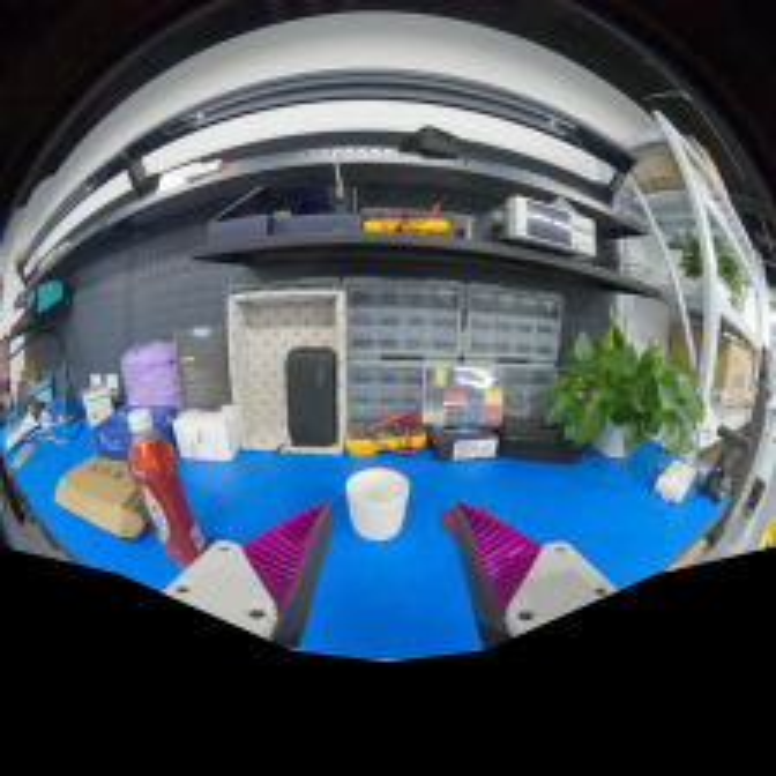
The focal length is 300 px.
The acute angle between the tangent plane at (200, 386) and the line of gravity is 3 deg.
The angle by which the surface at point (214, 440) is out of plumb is 1 deg.
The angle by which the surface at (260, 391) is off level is 90 deg.
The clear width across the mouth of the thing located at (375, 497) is 78 millimeters.
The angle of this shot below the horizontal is 16 deg.
